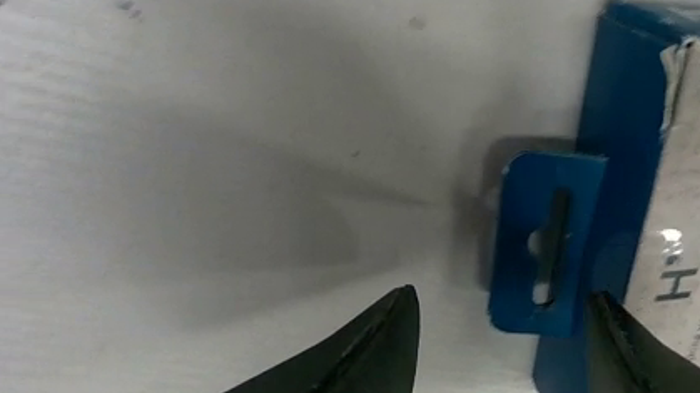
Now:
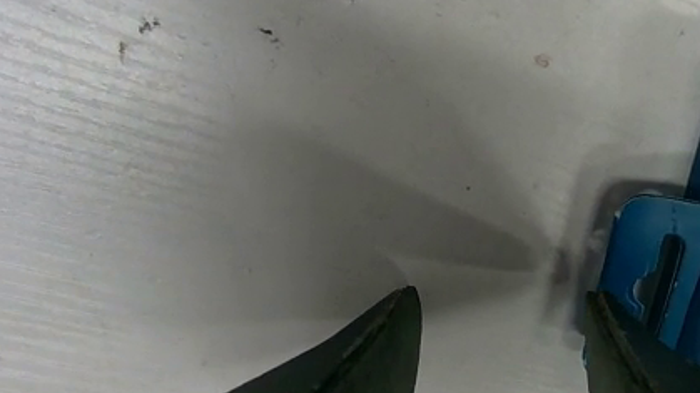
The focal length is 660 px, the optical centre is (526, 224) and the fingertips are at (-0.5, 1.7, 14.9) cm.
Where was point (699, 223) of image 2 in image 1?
[584, 174]
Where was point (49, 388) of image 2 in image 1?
out of view
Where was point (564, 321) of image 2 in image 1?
[469, 280]
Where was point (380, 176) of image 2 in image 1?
[264, 146]
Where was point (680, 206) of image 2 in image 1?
[565, 159]
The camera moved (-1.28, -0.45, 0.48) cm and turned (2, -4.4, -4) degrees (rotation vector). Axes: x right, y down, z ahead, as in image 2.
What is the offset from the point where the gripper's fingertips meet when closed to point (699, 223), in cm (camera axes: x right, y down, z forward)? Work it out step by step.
In image 1: (584, 174)
Lens distortion: small
Corrected for the turn = (584, 174) rotated by (-2, 4.4, 4) degrees = (638, 203)
Shift in x = 638 - 699 = -61 px
Pixels from centre = 638 - 526 = 112 px
Depth = (focal length * move right - pixels from centre * move ahead) / shift = (660 * (-1.28) - 112 * 0.48) / (-61) = (-844.8 - 53.76) / (-61) = -898.56 / (-61) = 14.7 cm
Right of the camera = (x - centre x) * depth / focal length = (699 - 526) * 14.7 / 660 = 3.9 cm
Down from the camera = (y - centre y) * depth / focal length = (223 - 224) * 14.7 / 660 = 0.0 cm
Offset = (right, down, depth) - fingertips = (3.9, 0.0, 14.7) - (-0.5, 1.7, 14.9) = (4.4, -1.7, -0.2) cm
Between the fingers? maybe
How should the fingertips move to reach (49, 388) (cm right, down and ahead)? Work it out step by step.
In image 1: out of view, so can't triangulate
Estimated depth ≈ 13.5 cm
Right of the camera ≈ -9.9 cm
Down from the camera ≈ 3.4 cm
Offset = (right, down, depth) - fingertips = (-9.9, 3.4, 13.5) - (-0.5, 1.7, 14.9) = (-9.4, 1.7, -1.4) cm
Between the fingers? no
